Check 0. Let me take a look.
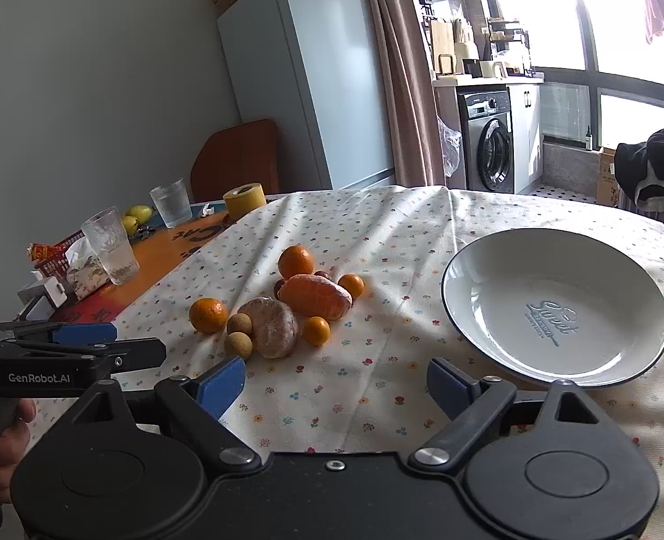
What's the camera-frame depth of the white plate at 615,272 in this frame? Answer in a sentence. The white plate at 615,272 appears at a camera distance of 9.0 inches.
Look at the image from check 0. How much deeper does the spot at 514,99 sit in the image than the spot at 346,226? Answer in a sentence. The depth of the spot at 514,99 exceeds that of the spot at 346,226 by 47.7 inches.
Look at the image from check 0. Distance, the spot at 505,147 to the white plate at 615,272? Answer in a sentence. The straight-line distance between the spot at 505,147 and the white plate at 615,272 is 73.5 inches.
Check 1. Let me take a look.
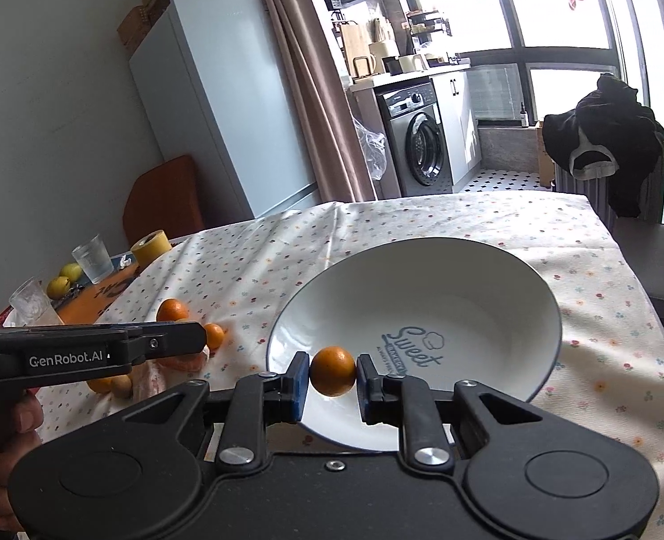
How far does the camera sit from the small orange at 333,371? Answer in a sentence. Along the camera's viewing axis, the small orange at 333,371 is 5.0 inches out.
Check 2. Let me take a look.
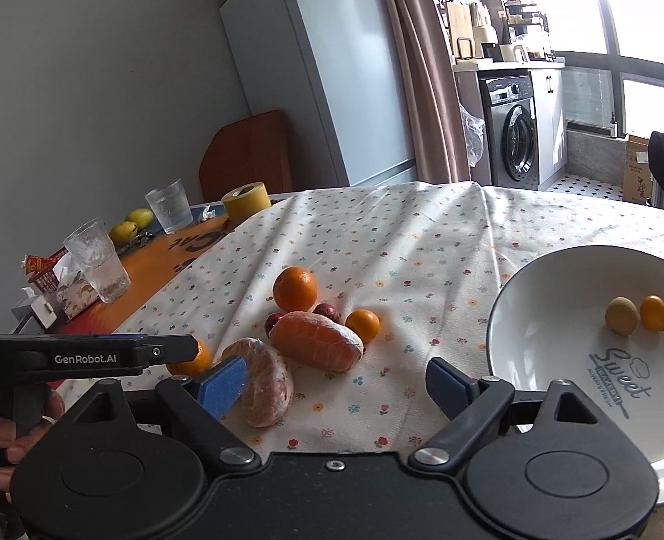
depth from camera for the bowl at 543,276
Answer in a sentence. The image puts the bowl at 543,276 at a depth of 8.1 inches.
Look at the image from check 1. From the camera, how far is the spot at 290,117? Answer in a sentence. The spot at 290,117 sits 45.0 inches from the camera.
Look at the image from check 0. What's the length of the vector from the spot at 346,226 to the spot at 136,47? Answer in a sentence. distance from the spot at 346,226 to the spot at 136,47 is roughly 49.9 inches
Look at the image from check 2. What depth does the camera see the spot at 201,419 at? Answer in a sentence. The camera is separated from the spot at 201,419 by 2.6 inches.
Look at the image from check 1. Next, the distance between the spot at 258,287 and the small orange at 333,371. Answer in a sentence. The Euclidean distance from the spot at 258,287 to the small orange at 333,371 measures 11.0 inches.
